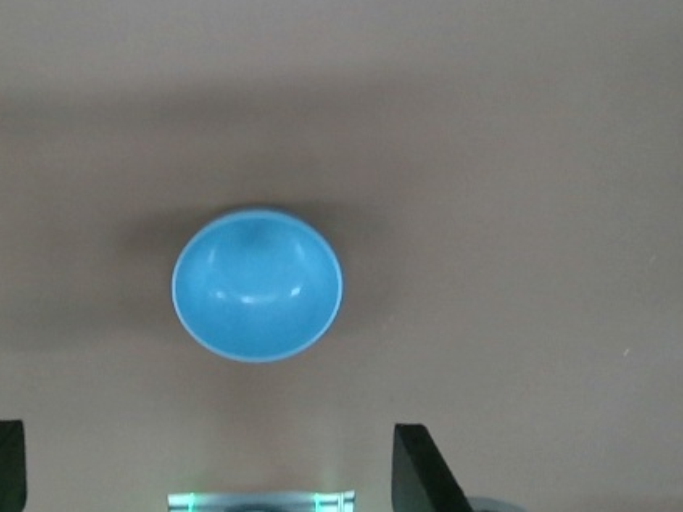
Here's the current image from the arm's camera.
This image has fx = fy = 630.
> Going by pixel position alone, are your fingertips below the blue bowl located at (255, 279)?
yes
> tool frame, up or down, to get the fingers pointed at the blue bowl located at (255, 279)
down
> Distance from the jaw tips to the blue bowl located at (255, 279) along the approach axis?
37.1 cm
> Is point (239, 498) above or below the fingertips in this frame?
below
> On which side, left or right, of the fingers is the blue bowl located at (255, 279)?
right
